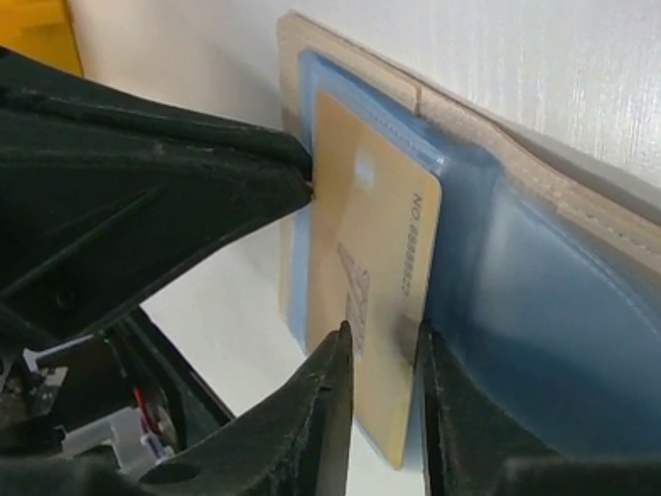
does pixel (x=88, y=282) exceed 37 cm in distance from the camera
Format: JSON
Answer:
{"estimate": false}
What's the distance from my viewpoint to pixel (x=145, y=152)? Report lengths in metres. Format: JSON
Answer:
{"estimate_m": 0.160}
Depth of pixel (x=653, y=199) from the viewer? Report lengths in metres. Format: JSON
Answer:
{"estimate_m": 0.099}
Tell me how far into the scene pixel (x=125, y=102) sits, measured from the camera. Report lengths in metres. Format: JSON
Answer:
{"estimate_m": 0.168}
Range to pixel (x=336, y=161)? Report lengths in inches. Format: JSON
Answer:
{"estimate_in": 6.4}
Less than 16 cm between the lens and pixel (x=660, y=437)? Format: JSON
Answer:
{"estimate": true}
